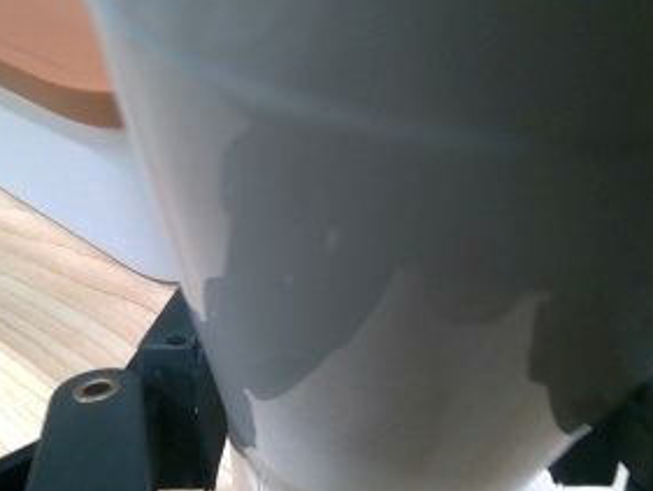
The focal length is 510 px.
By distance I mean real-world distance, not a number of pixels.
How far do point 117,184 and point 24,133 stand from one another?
0.163ft

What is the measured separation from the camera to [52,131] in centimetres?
17.7

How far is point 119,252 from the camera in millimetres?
216

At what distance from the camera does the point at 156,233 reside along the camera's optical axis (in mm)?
193

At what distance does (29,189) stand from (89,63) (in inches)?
3.67

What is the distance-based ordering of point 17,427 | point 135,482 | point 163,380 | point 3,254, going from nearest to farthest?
1. point 135,482
2. point 163,380
3. point 17,427
4. point 3,254

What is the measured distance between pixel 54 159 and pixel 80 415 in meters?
0.158

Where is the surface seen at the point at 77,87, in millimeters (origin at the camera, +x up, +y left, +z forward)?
(45, 71, 143)

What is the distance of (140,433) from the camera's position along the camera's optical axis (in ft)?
0.195

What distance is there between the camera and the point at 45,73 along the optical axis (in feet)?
0.489

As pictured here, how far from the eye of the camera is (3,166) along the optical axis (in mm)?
230

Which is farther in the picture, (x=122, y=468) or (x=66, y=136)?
(x=66, y=136)

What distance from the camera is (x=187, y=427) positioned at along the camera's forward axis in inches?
2.95

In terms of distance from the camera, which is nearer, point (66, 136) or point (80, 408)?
point (80, 408)

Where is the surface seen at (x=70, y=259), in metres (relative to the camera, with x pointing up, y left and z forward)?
(-0.006, 0.116, 0.227)

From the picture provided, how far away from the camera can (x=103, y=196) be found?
0.620ft

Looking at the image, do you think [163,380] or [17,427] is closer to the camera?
[163,380]

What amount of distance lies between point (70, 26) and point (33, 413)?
0.467ft

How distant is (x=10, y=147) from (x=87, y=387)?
0.604ft

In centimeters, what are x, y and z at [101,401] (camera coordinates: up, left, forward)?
(-2.1, 3.0, 6.5)

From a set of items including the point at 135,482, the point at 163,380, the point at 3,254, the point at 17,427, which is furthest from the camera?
the point at 3,254

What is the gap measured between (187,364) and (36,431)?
0.136 m

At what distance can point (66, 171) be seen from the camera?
0.632 ft
